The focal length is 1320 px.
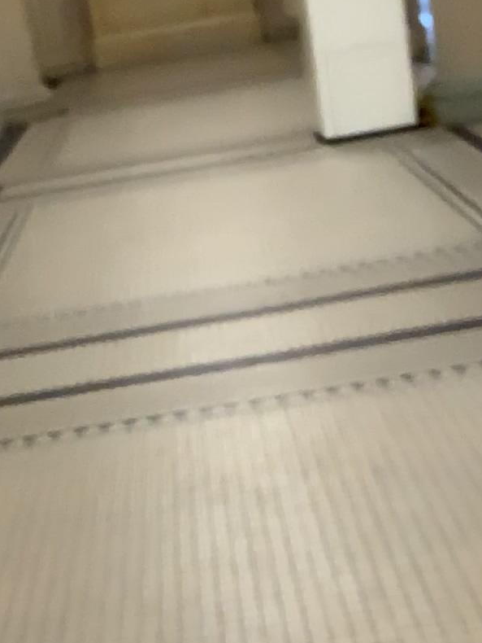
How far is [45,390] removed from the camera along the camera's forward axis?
4.48m

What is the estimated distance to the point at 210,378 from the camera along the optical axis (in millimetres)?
4377

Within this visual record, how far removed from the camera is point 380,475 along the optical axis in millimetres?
3437

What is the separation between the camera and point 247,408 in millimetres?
4071

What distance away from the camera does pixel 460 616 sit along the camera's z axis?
2.71 metres

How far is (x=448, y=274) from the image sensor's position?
5009 millimetres
